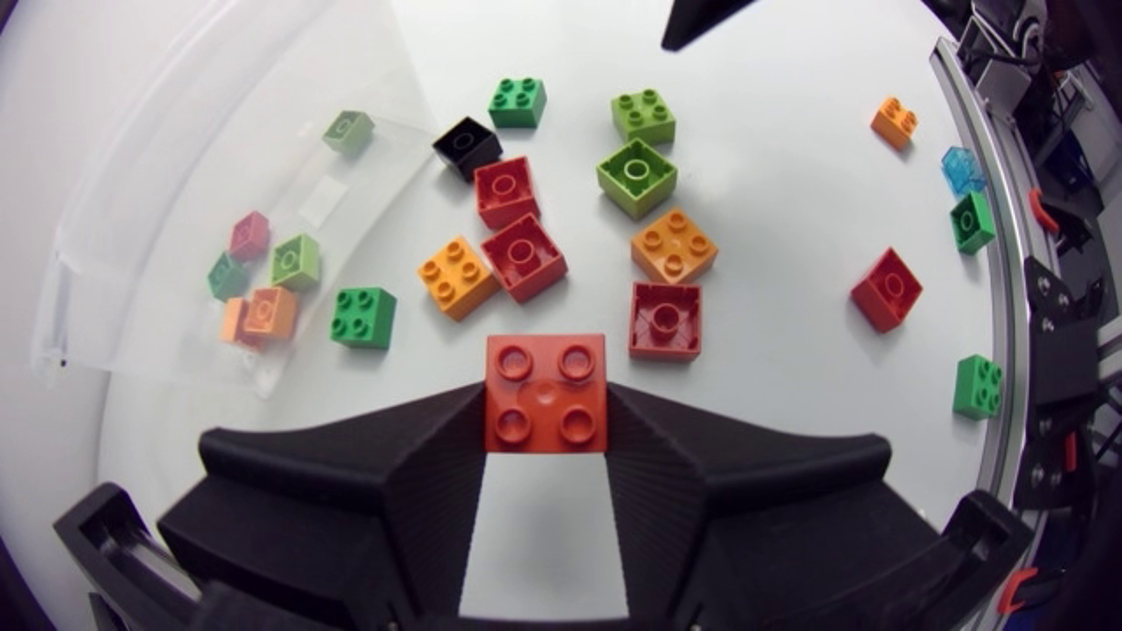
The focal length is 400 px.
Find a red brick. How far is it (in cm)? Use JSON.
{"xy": [547, 395], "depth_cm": 10.0}
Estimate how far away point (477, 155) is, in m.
0.231
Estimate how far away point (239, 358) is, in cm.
18.7
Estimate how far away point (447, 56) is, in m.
0.315
